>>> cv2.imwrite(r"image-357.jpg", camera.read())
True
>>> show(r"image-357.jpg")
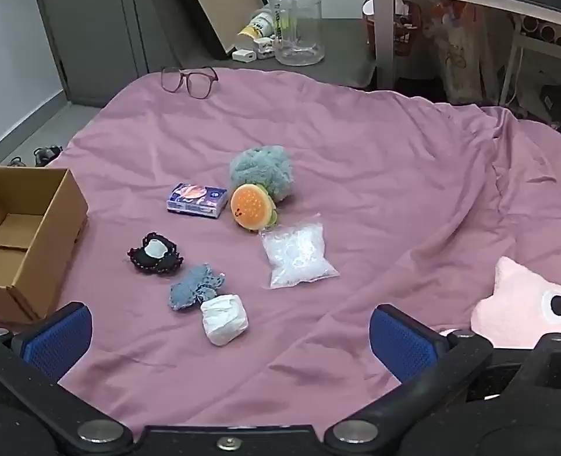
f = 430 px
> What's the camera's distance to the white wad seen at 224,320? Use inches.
Roughly 16.6 inches from the viewpoint.
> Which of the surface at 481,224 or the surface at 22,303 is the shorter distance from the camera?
Should be the surface at 22,303.
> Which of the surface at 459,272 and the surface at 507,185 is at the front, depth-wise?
Should be the surface at 459,272.
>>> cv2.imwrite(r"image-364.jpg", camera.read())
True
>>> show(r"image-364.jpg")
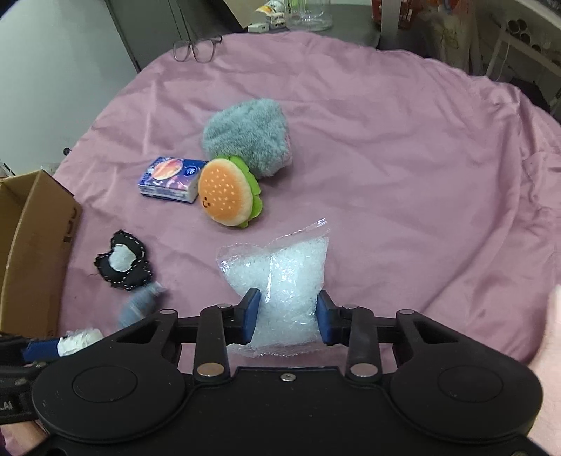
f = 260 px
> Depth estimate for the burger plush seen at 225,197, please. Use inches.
The camera is 8.1 inches from the burger plush seen at 225,197.
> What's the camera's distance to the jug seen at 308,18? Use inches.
I'd estimate 18.7 inches.
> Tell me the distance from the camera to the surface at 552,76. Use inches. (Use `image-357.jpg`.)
Maybe 41.1 inches.
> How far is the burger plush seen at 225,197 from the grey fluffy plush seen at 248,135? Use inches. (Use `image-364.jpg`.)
I'd say 2.2 inches.
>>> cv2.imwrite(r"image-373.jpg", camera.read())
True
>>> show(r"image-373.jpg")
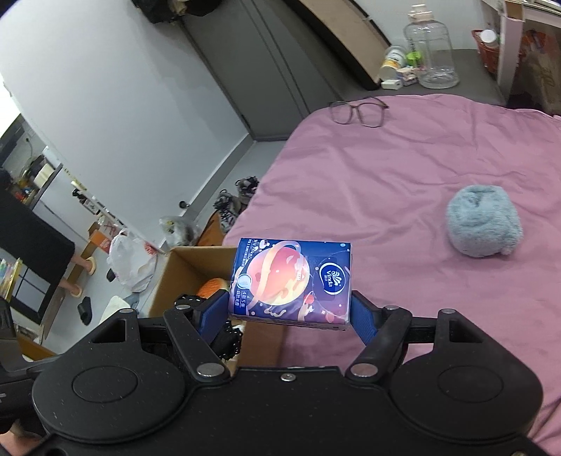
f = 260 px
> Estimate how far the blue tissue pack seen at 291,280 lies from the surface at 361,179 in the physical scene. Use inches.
That's roughly 12.2 inches.
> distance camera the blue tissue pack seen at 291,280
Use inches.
5.1 inches.
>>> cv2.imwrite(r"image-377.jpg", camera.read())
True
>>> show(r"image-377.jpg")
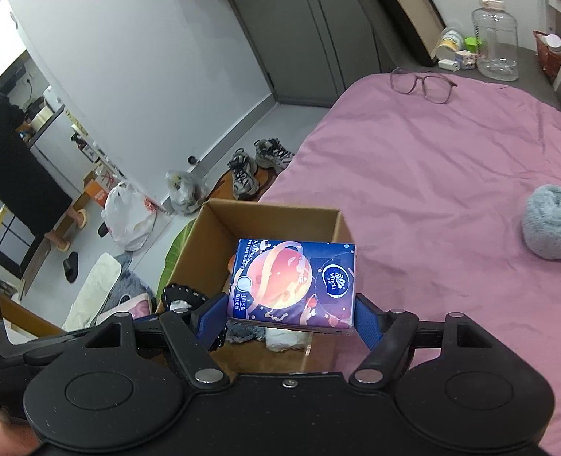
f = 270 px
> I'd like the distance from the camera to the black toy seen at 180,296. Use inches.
I'd say 8.2 inches.
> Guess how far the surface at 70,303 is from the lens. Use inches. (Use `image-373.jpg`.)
That's 62.3 inches.
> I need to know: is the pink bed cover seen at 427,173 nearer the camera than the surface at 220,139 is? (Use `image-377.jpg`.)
yes
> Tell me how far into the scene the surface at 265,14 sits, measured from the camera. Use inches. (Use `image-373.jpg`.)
33.6 inches.
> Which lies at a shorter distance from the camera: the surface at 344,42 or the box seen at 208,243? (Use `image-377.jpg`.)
The box seen at 208,243, I think.
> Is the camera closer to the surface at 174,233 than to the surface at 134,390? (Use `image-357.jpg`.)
no
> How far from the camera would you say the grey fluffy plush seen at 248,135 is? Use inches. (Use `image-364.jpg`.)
Roughly 8.0 inches.
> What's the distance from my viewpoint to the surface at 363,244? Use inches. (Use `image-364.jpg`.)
7.9 inches or so.
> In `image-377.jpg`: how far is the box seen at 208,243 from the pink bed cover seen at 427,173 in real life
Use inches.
About 11.5 inches, straight-line.
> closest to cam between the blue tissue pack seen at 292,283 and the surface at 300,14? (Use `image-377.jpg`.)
The blue tissue pack seen at 292,283 is nearer.
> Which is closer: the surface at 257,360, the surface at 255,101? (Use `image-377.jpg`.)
The surface at 257,360 is nearer.
